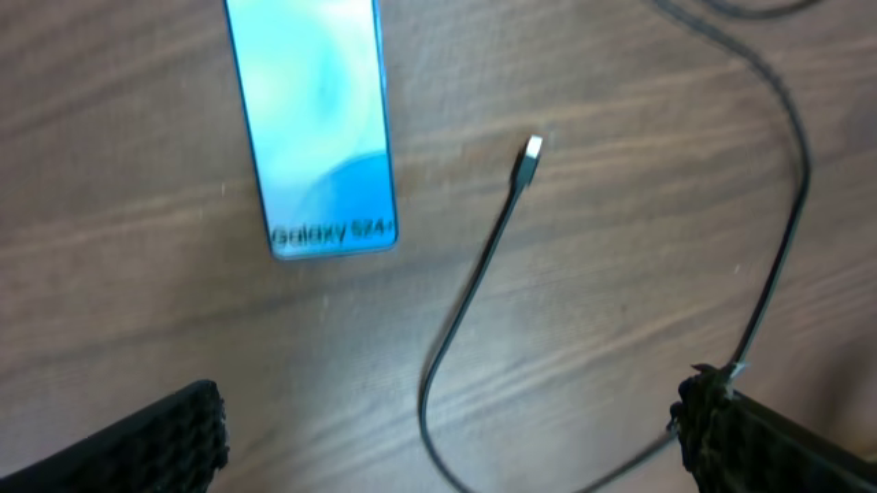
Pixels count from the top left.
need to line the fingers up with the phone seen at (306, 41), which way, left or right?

Looks like left.

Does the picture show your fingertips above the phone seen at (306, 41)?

No.

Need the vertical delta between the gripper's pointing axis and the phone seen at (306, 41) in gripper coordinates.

Go 6.7 centimeters up.

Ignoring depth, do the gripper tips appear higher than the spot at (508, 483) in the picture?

Yes.

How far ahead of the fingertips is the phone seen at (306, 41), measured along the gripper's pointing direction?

Looks like 18.2 centimeters.

